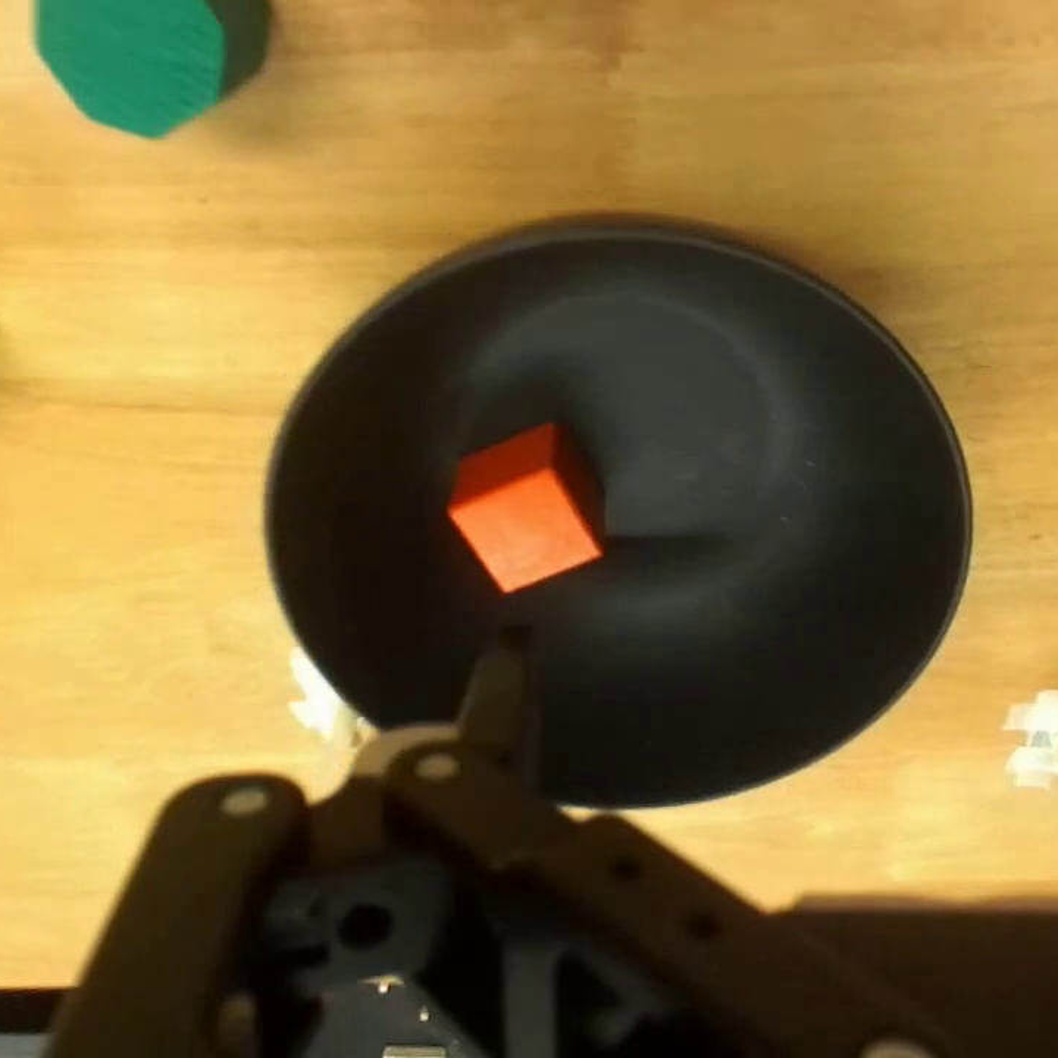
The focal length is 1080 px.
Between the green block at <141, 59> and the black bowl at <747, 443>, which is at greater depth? It's the black bowl.
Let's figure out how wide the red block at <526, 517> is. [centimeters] Maybe 3.1 cm.
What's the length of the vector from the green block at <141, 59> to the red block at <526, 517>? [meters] Around 0.134 m.
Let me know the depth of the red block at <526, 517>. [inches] The camera is 11.1 in from the red block at <526, 517>.
